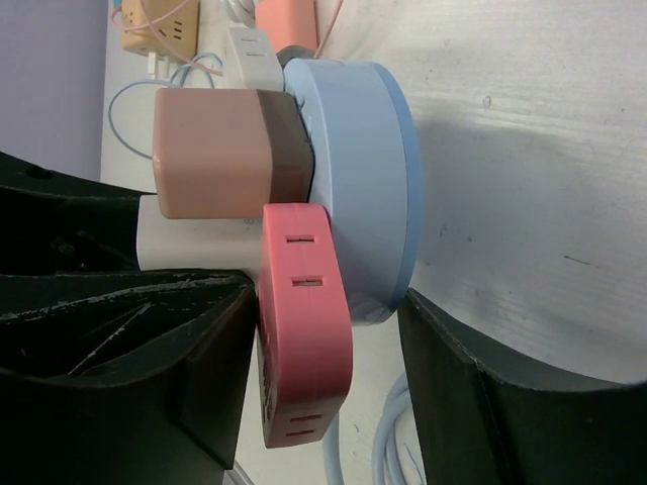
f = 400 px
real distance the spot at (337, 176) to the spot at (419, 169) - 24 mm
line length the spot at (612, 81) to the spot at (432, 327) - 128 mm
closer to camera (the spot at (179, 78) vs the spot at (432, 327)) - the spot at (432, 327)
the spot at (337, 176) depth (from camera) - 110 mm
